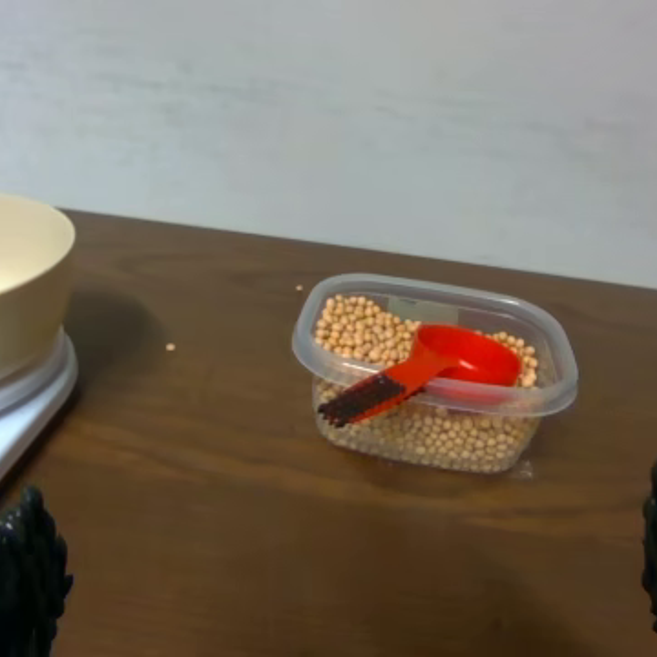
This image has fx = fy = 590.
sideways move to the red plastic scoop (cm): right 5.3
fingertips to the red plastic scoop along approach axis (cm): 21.3
